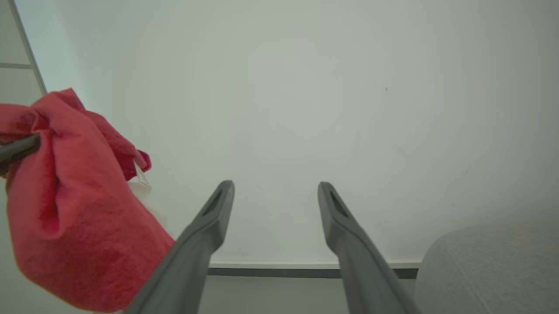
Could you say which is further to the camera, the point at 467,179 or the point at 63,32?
the point at 63,32

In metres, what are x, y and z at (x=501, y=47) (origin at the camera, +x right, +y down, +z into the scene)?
(0.489, -0.274, 0.436)

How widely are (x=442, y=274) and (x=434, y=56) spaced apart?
0.464m

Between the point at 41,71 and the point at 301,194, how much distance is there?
102.3cm

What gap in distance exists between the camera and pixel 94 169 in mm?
160

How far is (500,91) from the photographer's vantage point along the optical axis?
464 millimetres

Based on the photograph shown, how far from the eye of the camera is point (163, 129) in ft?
2.384

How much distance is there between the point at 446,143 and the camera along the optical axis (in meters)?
0.532

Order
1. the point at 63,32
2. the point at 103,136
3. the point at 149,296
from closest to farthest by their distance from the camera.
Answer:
the point at 149,296
the point at 103,136
the point at 63,32

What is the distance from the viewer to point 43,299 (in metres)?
0.575

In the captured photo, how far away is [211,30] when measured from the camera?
0.577 meters

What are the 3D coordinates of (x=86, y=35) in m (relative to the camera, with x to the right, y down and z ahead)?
(-0.626, -0.448, 0.669)

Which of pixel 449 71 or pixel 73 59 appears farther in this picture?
pixel 73 59

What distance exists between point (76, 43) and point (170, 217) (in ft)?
2.242

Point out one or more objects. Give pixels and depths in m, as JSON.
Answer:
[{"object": "seat", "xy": [493, 262], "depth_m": 0.288}, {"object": "held clothing", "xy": [65, 218], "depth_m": 0.136}]

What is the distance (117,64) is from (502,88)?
1.071 metres

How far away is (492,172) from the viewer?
0.526 m

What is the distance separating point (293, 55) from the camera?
1.809 feet
